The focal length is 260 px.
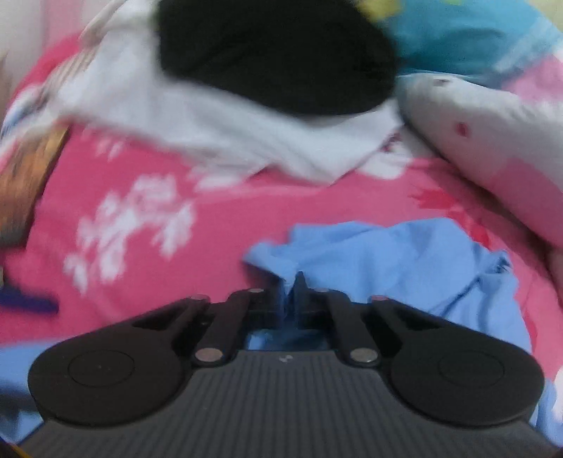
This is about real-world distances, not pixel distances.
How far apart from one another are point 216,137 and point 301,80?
11.2cm

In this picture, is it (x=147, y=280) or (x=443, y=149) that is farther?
(x=443, y=149)

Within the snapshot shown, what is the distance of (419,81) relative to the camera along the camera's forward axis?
0.296m

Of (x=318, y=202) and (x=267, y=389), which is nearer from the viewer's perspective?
(x=267, y=389)

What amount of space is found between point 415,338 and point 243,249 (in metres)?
0.170

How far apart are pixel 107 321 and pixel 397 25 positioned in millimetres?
525

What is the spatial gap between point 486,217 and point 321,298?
31.8 centimetres

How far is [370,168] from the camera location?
0.316 m

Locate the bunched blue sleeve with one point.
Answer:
[387,261]

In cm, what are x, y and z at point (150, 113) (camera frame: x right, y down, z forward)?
(-14.5, -12.0, 23.3)

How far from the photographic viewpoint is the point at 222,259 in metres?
0.205

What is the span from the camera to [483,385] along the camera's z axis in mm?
40

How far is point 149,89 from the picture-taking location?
0.746ft

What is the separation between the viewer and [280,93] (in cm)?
26.1

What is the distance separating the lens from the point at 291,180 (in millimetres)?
280

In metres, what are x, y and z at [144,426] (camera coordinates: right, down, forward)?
(-0.028, 0.039, 0.034)

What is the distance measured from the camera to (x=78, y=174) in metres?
0.216

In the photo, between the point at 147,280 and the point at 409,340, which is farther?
the point at 147,280
